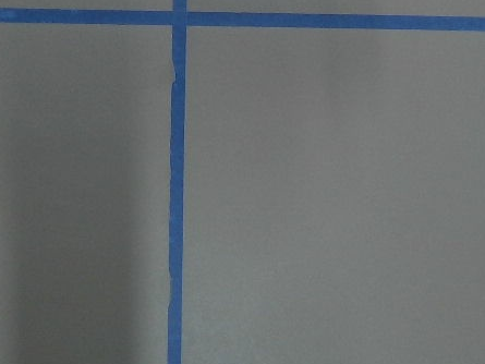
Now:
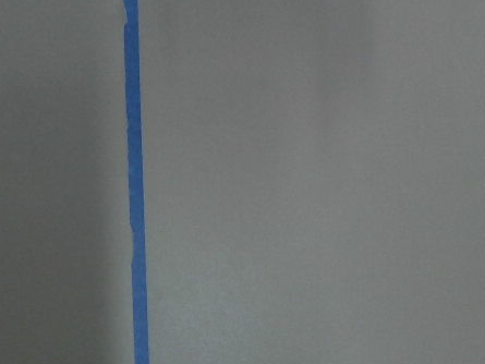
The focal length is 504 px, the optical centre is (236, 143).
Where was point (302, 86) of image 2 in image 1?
[333, 142]
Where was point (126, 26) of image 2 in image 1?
[174, 82]
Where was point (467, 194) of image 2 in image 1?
[484, 248]
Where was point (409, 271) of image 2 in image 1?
[428, 319]
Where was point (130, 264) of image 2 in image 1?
[167, 303]
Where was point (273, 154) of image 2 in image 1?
[304, 204]
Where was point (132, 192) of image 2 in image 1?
[172, 236]
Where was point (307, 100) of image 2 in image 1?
[338, 156]
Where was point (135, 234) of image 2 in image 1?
[173, 276]
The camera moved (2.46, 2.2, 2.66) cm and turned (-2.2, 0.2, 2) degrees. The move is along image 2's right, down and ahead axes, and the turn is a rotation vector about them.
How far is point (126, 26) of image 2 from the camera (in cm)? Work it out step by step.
In image 1: (174, 82)
Lens distortion: small
Without the rotation = (174, 82) rotated by (2.2, -0.2, -2) degrees = (169, 64)
Parallax in x = 169 − 126 = 43 px
Pixels from centre = 169 − 236 = -67 px
Depth = (focal length × move right − pixels from centre × move ahead) ÷ parallax = (504 × 2.46 − (-67) × 2.66) ÷ 43 = (1239.84 − (-178.22)) ÷ 43 = 1418.06 ÷ 43 = 33.0 cm
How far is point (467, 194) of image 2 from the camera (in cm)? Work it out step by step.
In image 1: (484, 248)
Lens distortion: small
Without the rotation = (484, 248) rotated by (2.2, -0.2, -2) degrees = (483, 219)
Parallax in y = 219 − 194 = 25 px
Pixels from centre = 219 − 143 = 76 px
Depth = (focal length × move down − pixels from centre × move ahead) ÷ parallax = (504 × 2.2 − 76 × 2.66) ÷ 25 = (1108.8 − 202.16) ÷ 25 = 906.64 ÷ 25 = 36.3 cm
